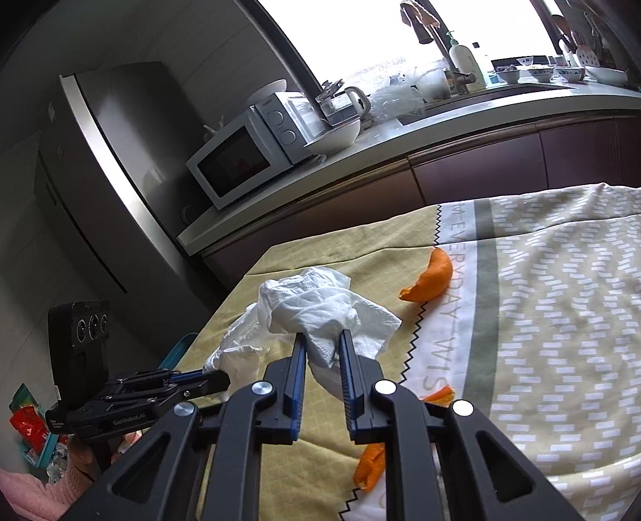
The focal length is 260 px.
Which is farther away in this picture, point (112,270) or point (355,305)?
Point (112,270).
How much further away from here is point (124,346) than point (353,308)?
Approx. 105.7 centimetres.
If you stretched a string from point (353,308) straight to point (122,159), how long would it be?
Approx. 95.4 centimetres.
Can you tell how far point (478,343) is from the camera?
Approx. 15.8 centimetres.
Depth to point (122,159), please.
Approx. 63.9 centimetres.
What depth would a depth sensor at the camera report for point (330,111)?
Approx. 91.5 centimetres.
